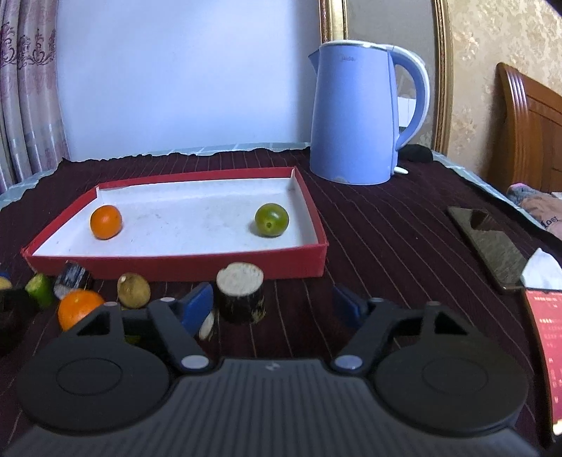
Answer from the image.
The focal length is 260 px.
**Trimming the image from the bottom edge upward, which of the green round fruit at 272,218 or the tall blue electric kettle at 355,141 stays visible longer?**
the tall blue electric kettle

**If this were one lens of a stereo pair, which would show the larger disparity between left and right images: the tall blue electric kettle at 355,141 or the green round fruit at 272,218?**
the green round fruit

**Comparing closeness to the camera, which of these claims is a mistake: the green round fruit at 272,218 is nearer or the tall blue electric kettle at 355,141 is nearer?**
the tall blue electric kettle is nearer

